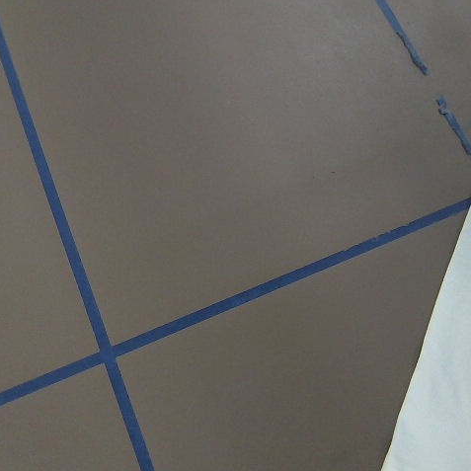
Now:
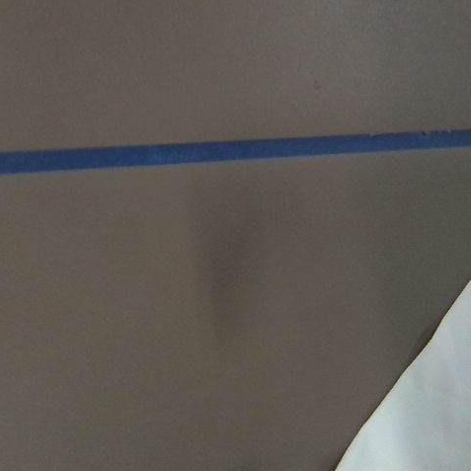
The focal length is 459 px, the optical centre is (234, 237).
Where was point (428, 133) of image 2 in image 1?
[378, 237]
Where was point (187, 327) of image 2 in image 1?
[281, 386]
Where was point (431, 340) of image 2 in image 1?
[422, 353]
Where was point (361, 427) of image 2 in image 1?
[399, 416]
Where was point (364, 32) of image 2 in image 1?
[323, 196]
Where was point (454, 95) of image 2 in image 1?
[385, 210]
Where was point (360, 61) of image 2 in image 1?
[326, 213]
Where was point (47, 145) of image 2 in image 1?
[184, 314]
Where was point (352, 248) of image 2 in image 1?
[356, 315]
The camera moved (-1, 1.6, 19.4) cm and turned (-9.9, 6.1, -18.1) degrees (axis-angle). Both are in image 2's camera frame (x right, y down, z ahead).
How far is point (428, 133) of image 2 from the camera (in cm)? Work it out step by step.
In image 1: (378, 237)
Lens distortion: small
Corrected for the turn = (378, 237) rotated by (9.9, -6.1, 18.1) degrees = (333, 196)
Shift in x = 333 - 428 = -95 px
Pixels from centre = 333 - 234 = 99 px
Depth = (focal length * move right - pixels from centre * move ahead) / shift = (459 * (-1) - 99 * 19.4) / (-95) = (-459 - 1920.6) / (-95) = -2379.6 / (-95) = 25.0 cm
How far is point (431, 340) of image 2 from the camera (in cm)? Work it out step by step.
In image 1: (422, 353)
Lens distortion: small
Corrected for the turn = (422, 353) rotated by (9.9, -6.1, 18.1) degrees = (332, 311)
Shift in x = 332 - 431 = -99 px
Pixels from centre = 332 - 234 = 98 px
Depth = (focal length * move right - pixels from centre * move ahead) / shift = (459 * (-1) - 98 * 19.4) / (-99) = (-459 - 1901.2) / (-99) = -2360.2 / (-99) = 23.8 cm
